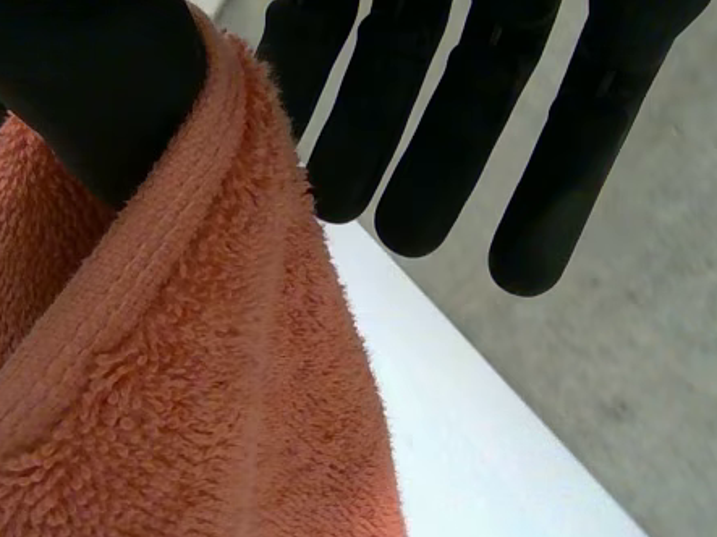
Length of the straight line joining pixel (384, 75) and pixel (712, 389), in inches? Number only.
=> 25.2
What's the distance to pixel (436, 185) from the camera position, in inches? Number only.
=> 5.4
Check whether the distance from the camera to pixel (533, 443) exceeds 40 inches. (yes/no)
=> no
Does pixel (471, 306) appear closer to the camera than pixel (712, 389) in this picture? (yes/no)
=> no
